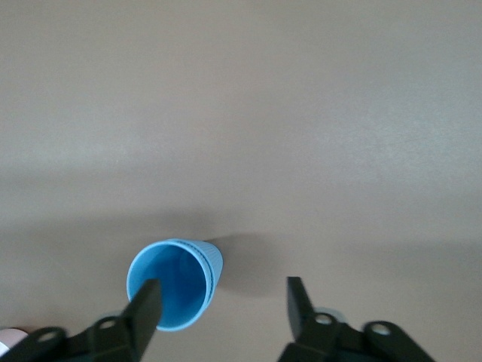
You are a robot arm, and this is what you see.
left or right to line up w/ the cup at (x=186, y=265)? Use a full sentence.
Relative to the end effector, the cup at (x=186, y=265) falls on the left.
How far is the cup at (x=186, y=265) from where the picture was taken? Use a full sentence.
In this image, the depth of the cup at (x=186, y=265) is roughly 361 millimetres.
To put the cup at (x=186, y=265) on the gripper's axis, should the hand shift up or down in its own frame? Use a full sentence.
For pointing at the cup at (x=186, y=265), the required vertical shift in the end effector's frame is down.
